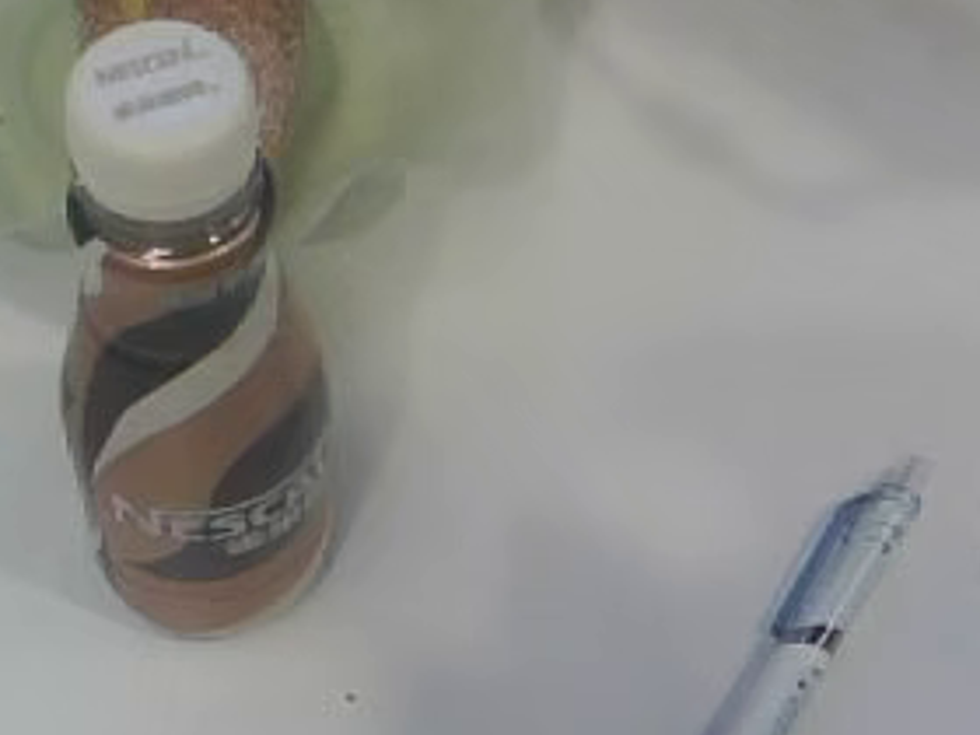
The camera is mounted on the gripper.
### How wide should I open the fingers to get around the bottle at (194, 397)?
1.8 inches

